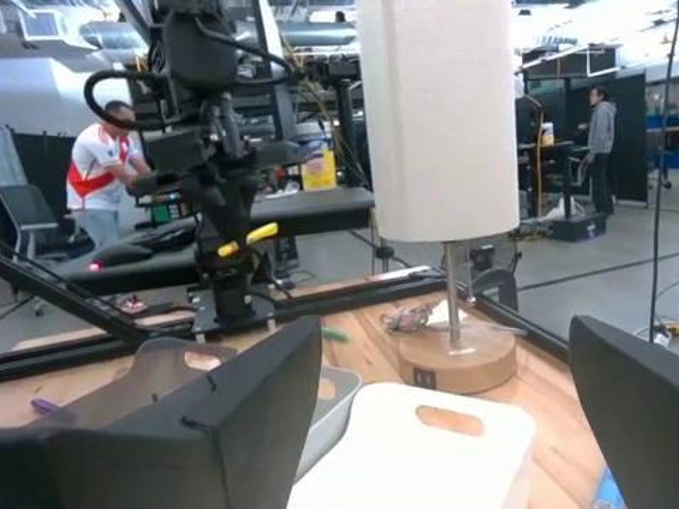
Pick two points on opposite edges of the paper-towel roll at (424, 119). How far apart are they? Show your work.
Real span ≈ 13.9 cm
Edge pixels: (366, 122), (513, 116)
Apparent span = √((513 - 366)² + (122 - 116)²) = 147 px
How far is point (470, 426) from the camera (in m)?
0.364
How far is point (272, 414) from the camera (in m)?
0.075
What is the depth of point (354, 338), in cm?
66.6
